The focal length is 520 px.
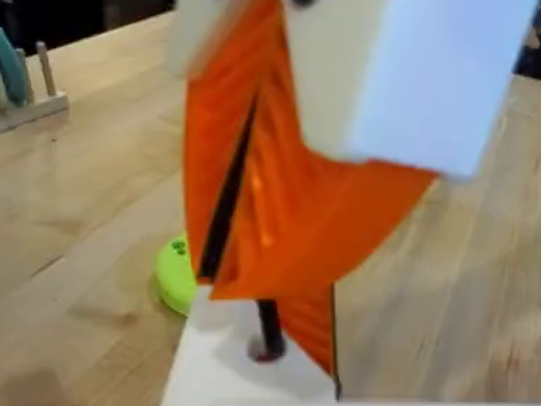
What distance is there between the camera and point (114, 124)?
595 mm

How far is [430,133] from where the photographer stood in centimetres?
9.3

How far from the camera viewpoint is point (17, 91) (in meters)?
0.558

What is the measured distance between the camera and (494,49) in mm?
92

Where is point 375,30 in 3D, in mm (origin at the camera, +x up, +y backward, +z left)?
(28, -85, -17)

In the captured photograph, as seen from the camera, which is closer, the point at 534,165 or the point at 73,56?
the point at 534,165

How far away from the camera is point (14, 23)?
2.637 m

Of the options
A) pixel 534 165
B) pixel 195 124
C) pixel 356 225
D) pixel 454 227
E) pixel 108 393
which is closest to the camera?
pixel 356 225

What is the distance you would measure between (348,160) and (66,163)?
1.572ft

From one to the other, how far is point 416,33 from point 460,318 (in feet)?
1.125

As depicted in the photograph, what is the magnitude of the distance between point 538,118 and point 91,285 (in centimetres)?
63.1

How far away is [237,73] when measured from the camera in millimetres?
149

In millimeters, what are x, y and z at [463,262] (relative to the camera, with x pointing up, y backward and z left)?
(-53, -439, -170)

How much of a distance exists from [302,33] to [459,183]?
0.491 meters

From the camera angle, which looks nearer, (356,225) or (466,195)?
(356,225)

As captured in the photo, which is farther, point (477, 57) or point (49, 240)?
point (49, 240)

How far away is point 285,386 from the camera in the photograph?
12.3 cm

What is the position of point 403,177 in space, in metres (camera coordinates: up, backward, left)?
(0.005, -0.101, -0.026)

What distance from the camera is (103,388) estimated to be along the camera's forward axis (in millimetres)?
322

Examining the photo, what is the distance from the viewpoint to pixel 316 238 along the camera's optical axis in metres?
0.112

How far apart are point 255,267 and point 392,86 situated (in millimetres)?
58

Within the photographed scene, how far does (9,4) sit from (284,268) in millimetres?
2897

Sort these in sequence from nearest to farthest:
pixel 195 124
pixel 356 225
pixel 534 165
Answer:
pixel 356 225, pixel 195 124, pixel 534 165
